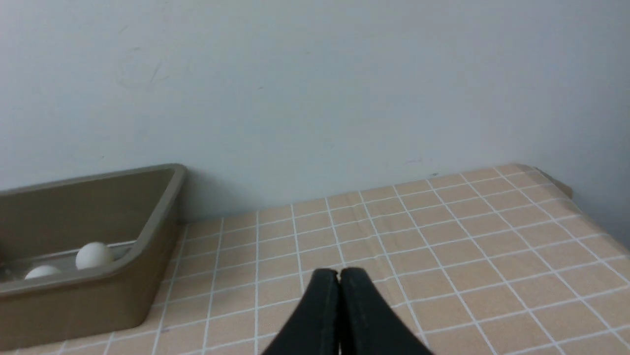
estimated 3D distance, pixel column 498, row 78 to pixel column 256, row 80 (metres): 0.310
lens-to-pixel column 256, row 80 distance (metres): 0.548
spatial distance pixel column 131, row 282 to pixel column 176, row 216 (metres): 0.177
